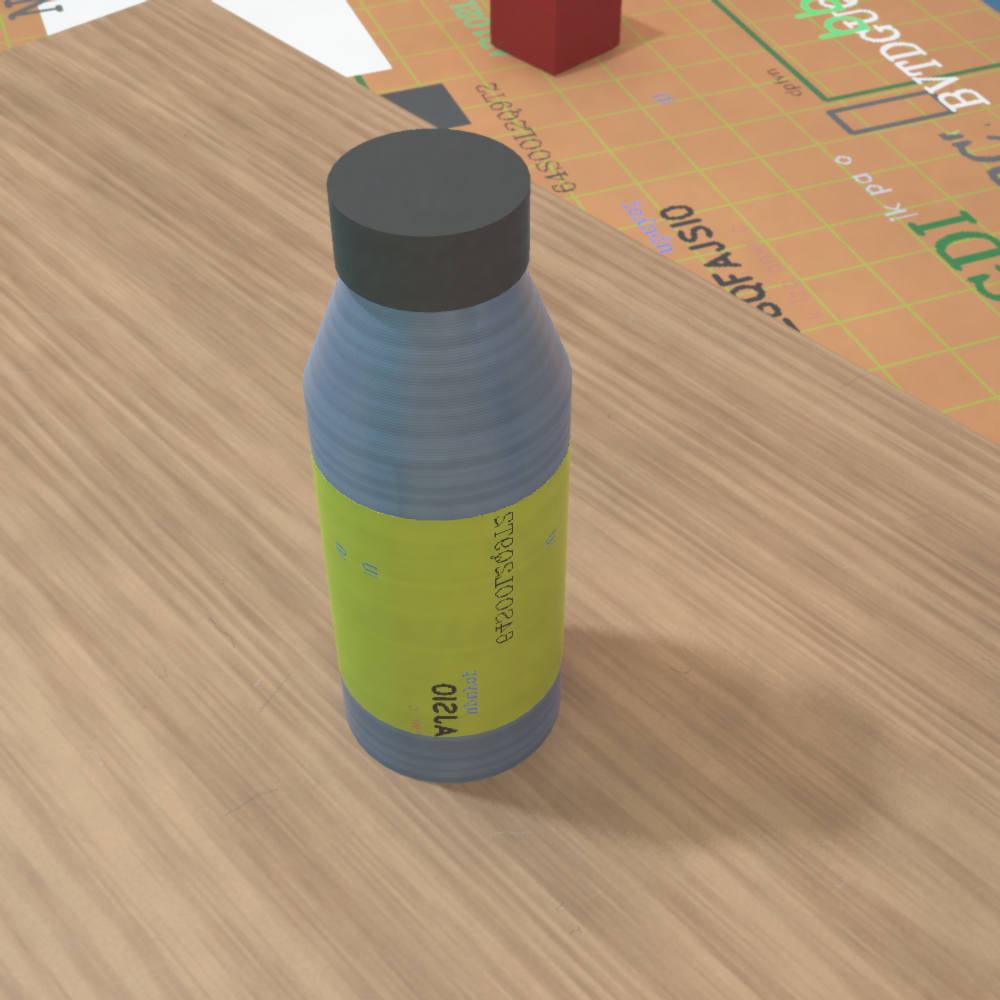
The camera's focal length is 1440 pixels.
The span of the bottle from edge to edge is forty-three millimetres.
